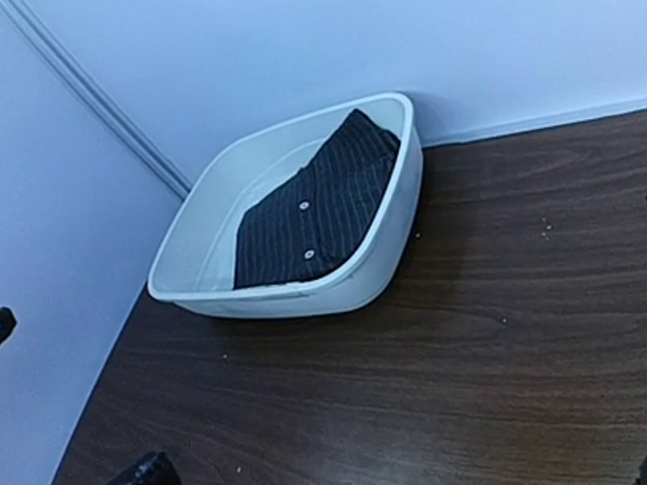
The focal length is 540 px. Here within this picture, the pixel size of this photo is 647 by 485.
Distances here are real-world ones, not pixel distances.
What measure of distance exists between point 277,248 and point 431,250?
19.9 centimetres

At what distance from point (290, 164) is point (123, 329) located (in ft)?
1.224

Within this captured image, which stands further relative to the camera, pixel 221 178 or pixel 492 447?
pixel 221 178

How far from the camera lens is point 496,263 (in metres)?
0.478

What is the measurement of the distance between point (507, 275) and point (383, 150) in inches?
9.34

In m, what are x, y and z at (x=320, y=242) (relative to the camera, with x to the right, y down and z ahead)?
(-0.003, 0.000, 0.600)

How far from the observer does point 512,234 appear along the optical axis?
1.598 ft

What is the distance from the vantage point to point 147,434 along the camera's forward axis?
2.049 feet

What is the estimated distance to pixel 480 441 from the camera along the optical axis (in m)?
0.384

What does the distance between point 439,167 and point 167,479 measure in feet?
1.814

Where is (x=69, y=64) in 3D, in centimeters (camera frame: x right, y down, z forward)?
(-43.3, -28.4, 80.3)

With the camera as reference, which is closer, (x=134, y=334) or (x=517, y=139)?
(x=517, y=139)

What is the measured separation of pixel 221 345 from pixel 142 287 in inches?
13.40

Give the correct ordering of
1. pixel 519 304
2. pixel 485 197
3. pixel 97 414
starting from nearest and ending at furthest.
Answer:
1. pixel 519 304
2. pixel 485 197
3. pixel 97 414

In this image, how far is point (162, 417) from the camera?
0.626 m

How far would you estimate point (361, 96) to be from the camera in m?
0.660

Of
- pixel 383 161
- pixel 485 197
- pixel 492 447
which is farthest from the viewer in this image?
pixel 383 161

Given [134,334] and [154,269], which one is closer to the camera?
[154,269]

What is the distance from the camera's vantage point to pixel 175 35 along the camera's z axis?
687 mm

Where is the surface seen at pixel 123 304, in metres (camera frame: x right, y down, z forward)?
(-0.344, 0.108, 0.882)

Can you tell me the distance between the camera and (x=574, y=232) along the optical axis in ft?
1.456

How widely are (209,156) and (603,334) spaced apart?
694 millimetres

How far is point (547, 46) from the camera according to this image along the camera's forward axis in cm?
50.3
